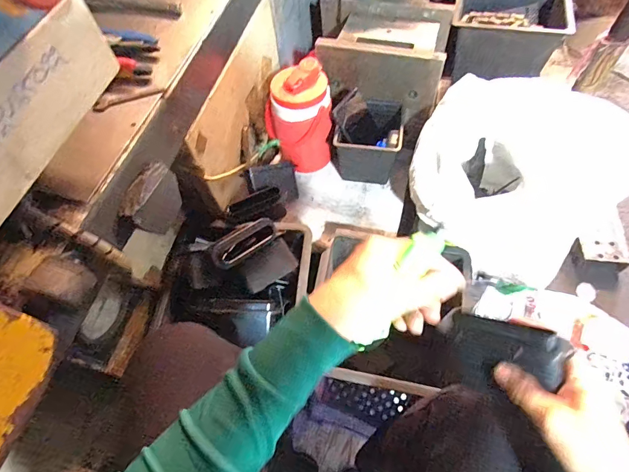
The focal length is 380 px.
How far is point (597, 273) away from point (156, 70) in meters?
1.30

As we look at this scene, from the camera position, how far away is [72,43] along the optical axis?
0.33 meters

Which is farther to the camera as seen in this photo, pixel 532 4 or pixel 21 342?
pixel 532 4

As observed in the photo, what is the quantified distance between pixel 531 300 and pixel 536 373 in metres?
0.53

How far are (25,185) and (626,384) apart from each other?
0.94m

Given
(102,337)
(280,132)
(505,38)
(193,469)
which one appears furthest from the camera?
(505,38)

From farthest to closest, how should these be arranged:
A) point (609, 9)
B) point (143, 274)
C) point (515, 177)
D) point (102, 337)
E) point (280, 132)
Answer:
point (609, 9) → point (515, 177) → point (280, 132) → point (143, 274) → point (102, 337)

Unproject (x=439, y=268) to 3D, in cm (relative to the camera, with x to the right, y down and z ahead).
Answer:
(10.5, 2.7, 31.5)

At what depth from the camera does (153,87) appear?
50.1 cm

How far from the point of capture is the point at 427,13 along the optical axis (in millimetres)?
825

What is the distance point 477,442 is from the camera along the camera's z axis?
15.46 inches

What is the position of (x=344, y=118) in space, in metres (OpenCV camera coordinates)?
(0.068, -0.266, 0.856)

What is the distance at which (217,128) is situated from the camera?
66.0 cm

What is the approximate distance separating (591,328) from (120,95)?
2.987ft

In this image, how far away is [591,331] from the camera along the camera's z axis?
0.74 meters

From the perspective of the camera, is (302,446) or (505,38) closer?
(505,38)

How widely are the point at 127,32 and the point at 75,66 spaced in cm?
23.8

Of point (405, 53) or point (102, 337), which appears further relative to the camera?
point (405, 53)

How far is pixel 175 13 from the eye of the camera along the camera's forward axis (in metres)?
0.58

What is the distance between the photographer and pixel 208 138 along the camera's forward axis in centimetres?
63.3

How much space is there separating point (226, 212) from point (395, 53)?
1.436 feet

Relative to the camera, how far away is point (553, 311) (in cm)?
77.4

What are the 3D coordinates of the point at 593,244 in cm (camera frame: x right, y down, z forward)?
(81.9, 2.4, 111.0)
